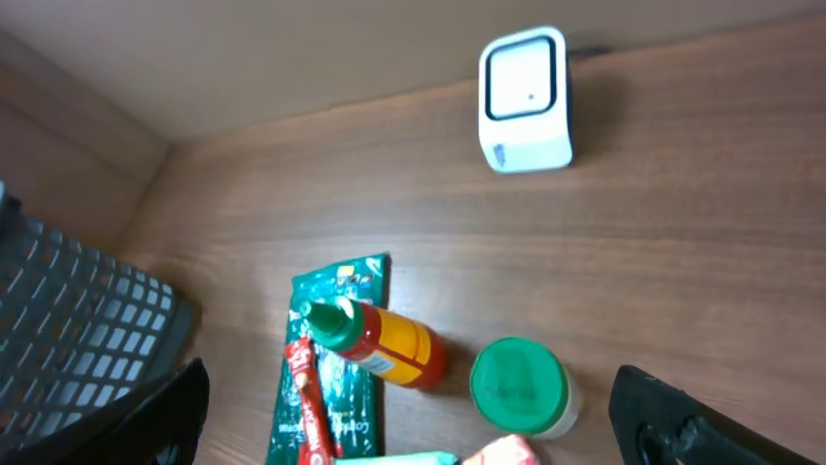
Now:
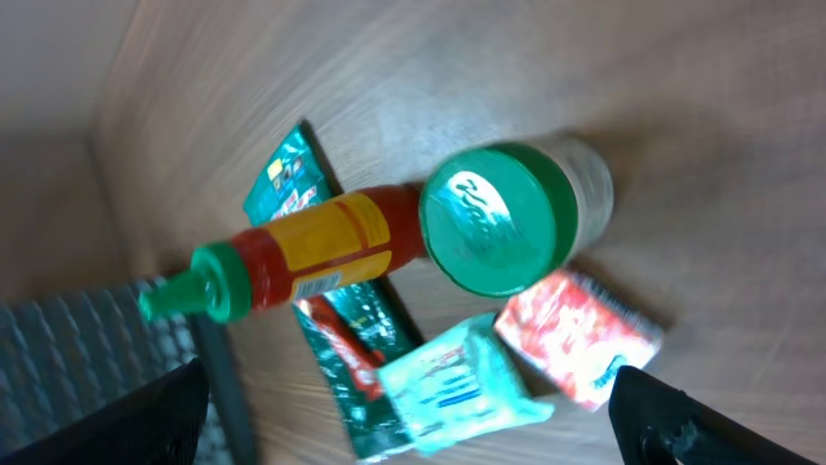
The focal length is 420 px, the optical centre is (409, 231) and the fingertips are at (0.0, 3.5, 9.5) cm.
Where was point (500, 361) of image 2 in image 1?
out of view
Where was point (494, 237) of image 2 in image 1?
[518, 392]
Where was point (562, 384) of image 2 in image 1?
out of view
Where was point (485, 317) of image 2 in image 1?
[449, 457]
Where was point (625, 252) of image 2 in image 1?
[570, 456]
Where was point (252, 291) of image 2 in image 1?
[357, 341]
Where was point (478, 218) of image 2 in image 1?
[513, 376]
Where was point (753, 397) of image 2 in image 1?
out of view
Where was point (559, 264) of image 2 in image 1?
[545, 429]
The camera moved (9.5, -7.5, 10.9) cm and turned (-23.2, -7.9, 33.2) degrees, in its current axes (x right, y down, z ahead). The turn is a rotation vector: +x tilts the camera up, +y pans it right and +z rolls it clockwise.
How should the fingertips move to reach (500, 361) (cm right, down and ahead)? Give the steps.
Same point in image 1: out of view, so can't triangulate
Depth by eye ≈ 27.1 cm
Right of the camera = (x - centre x) × depth / focal length = (500 - 409) × 27.1 / 420 = 5.9 cm
Down from the camera = (y - centre y) × depth / focal length = (361 - 231) × 27.1 / 420 = 8.4 cm
From the fingertips = (right, down, depth) - fingertips = (5.9, 8.4, 27.1) - (0.0, 3.5, 9.5) = (5.9, 4.9, 17.6) cm
If I closed now, would that point be between the fingertips? no
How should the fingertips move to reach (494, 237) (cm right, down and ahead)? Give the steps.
Same point in image 1: (518, 392)
Lens distortion: small
Without the rotation = (518, 392) rotated by (23.2, 7.9, -33.2) degrees = (599, 124)
Parallax in y = 124 - 237 = -113 px
Pixels from centre = 124 - 231 = -107 px
Depth = (focal length × move down - pixels from centre × move ahead) / parallax = (420 × (-7.5) - (-107) × 10.9) / (-113) = (-3150 - (-1166.3)) / (-113) = -1983.7 / (-113) = 17.6 cm
Right of the camera = (x - centre x) × depth / focal length = (494 - 409) × 17.6 / 420 = 3.6 cm
Down from the camera = (y - centre y) × depth / focal length = (237 - 231) × 17.6 / 420 = 0.3 cm
From the fingertips = (right, down, depth) - fingertips = (3.6, 0.3, 17.6) - (0.0, 3.5, 9.5) = (3.6, -3.2, 8.1) cm
If I closed now, would that point be between the fingertips? no
